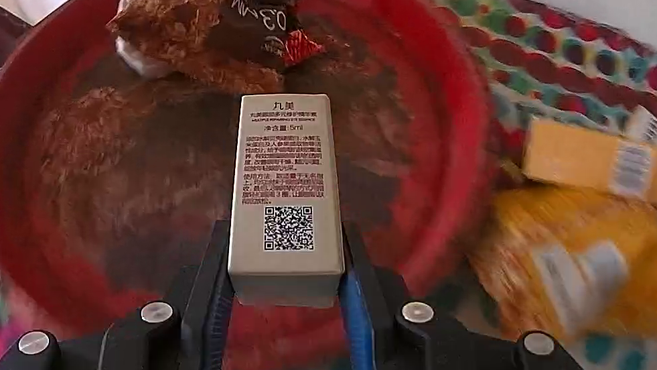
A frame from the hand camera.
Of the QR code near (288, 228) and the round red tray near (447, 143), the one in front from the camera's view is the QR code.
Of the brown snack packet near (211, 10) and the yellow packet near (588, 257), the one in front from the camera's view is the yellow packet.
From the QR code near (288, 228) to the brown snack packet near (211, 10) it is 157 millimetres.
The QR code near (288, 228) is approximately 12 millimetres in width.
